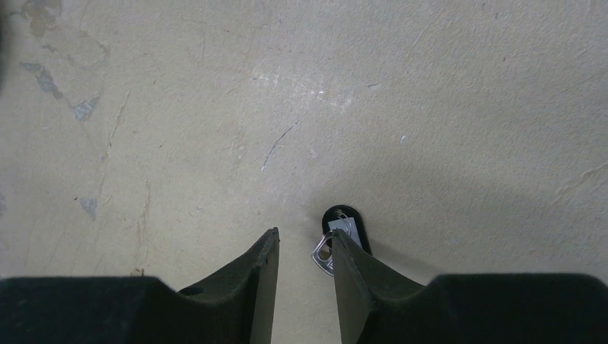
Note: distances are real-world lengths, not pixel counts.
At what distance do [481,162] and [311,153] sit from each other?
0.081 m

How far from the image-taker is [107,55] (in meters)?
0.195

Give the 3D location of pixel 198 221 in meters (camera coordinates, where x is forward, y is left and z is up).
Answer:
(0.197, 0.071, -0.029)

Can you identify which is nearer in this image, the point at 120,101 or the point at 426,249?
the point at 426,249

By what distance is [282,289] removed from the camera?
188mm

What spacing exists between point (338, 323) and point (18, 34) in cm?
28.9

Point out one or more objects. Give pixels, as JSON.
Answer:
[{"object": "dark-headed key", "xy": [343, 228]}]

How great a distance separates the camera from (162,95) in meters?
0.188

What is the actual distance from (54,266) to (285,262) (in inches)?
8.31

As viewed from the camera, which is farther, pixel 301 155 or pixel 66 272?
pixel 66 272

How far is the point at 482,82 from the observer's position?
13.4 cm

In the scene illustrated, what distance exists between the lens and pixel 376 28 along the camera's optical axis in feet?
0.470

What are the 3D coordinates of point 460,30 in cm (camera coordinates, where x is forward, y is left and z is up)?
(13.3, -6.5, 6.3)

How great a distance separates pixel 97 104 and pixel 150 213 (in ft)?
0.264

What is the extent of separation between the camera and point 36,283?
0.034 meters

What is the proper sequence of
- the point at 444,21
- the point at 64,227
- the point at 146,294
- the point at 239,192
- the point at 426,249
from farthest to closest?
the point at 64,227 > the point at 239,192 > the point at 426,249 > the point at 444,21 > the point at 146,294

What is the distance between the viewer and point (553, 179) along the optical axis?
0.436 ft

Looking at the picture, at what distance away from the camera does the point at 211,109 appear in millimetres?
179
